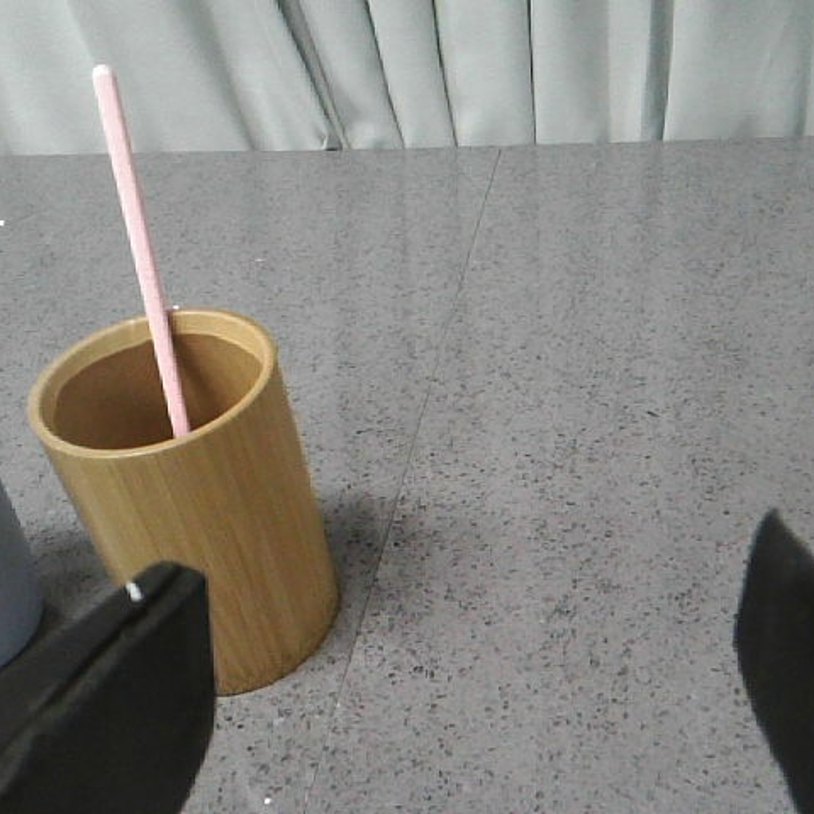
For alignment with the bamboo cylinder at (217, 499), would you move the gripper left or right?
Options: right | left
left
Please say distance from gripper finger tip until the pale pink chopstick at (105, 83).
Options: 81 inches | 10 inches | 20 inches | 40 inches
10 inches
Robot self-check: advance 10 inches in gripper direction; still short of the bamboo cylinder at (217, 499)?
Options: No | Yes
No
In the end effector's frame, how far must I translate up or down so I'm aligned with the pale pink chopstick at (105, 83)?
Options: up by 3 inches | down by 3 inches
up by 3 inches
